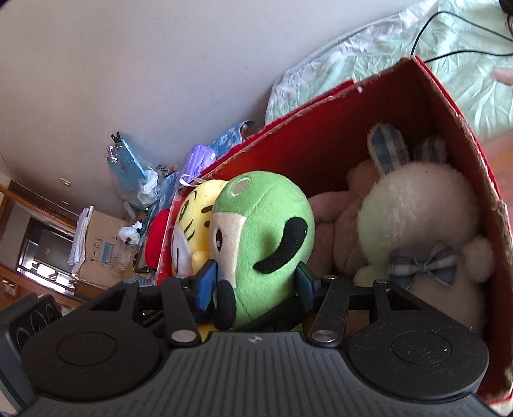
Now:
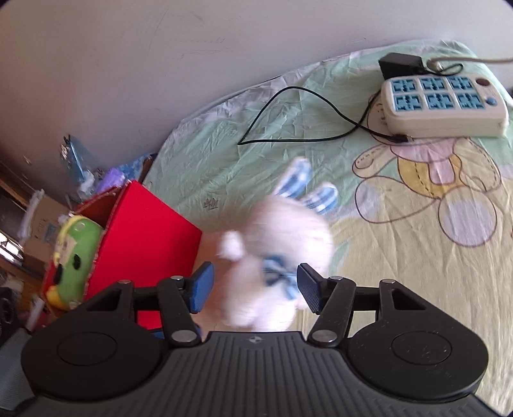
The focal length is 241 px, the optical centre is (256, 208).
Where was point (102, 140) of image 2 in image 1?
[164, 127]
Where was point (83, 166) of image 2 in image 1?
[143, 164]
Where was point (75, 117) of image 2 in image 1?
[125, 105]
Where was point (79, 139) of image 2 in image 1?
[132, 134]
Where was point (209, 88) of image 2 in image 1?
[318, 29]
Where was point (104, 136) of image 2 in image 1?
[167, 121]
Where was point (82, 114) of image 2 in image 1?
[135, 98]
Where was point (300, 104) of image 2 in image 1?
[452, 29]
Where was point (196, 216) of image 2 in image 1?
hidden
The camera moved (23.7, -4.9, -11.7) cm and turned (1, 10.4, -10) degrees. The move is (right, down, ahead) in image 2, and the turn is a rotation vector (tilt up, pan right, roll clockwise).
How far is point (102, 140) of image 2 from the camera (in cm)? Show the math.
Same point in image 1: (164, 127)
Lens distortion: too large to triangulate
Estimated depth: about 80.4 cm
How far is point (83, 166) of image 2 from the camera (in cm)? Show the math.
Same point in image 1: (143, 164)
Lens distortion: too large to triangulate
Estimated depth: about 86.1 cm
